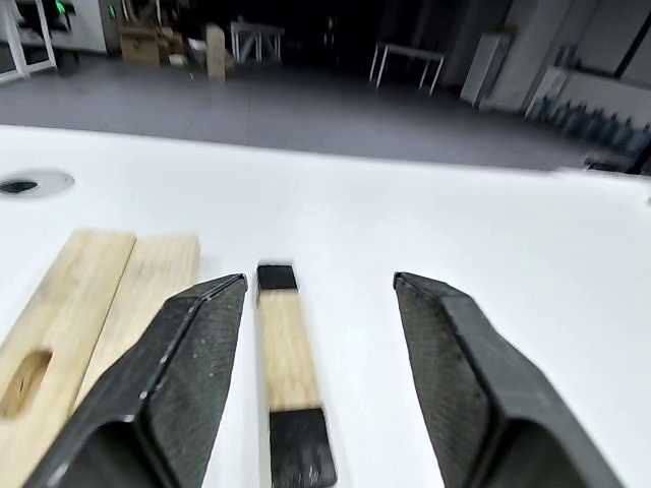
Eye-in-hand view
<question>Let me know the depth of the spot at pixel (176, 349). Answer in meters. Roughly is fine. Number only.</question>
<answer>0.06</answer>
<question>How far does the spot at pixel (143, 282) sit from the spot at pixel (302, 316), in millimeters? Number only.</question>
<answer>91</answer>
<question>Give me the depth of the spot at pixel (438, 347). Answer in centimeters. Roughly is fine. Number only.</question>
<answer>7</answer>
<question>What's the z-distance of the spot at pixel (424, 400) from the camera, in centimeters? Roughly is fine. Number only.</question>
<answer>8</answer>
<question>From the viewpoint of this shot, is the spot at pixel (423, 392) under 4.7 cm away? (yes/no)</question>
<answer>no</answer>
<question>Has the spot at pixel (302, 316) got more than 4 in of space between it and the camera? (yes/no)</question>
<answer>yes</answer>
